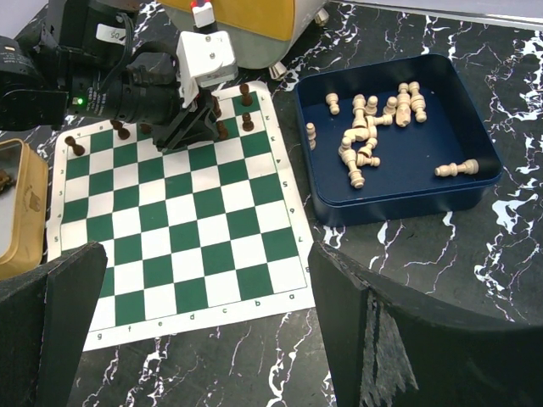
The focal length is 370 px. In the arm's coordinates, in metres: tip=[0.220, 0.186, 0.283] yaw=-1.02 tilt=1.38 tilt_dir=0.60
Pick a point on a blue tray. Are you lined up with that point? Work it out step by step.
Blue tray: pixel (424, 137)
Going straight down, the gripper lands at: (270, 346)
Gap right in the image: about 0.205 m
Gap up in the image: about 0.232 m
Image right, in the arm's axes = (cos(yaw), sin(yaw)) = (cos(-1.02), sin(-1.02)) = (0.523, -0.852)
Image up, in the arm's axes = (-sin(yaw), cos(yaw)) = (0.852, 0.523)
Move = gap right * image right + gap up * image up = 0.205 * (0.523, -0.852) + 0.232 * (0.852, 0.523) = (0.305, -0.053) m
New position = tip + move = (0.220, 0.186) + (0.305, -0.053) = (0.525, 0.133) m
Distance to move = sqrt(0.305^2 + (-0.053)^2) = 0.310 m
Lined up (within 0.02 m)? 0.310 >= 0.02, so no
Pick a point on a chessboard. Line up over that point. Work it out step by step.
Chessboard: pixel (192, 214)
Going straight down, the gripper lands at: (270, 346)
Gap right in the image: about -0.088 m
Gap up in the image: about 0.161 m
Image right, in the arm's axes = (cos(yaw), sin(yaw)) = (cos(-1.02), sin(-1.02)) = (0.523, -0.852)
Image up, in the arm's axes = (-sin(yaw), cos(yaw)) = (0.852, 0.523)
Move = gap right * image right + gap up * image up = -0.088 * (0.523, -0.852) + 0.161 * (0.852, 0.523) = (0.091, 0.159) m
New position = tip + move = (0.220, 0.186) + (0.091, 0.159) = (0.311, 0.345) m
Distance to move = sqrt(0.091^2 + 0.159^2) = 0.183 m
Lined up already (within 0.02 m)? 0.183 >= 0.02, so no
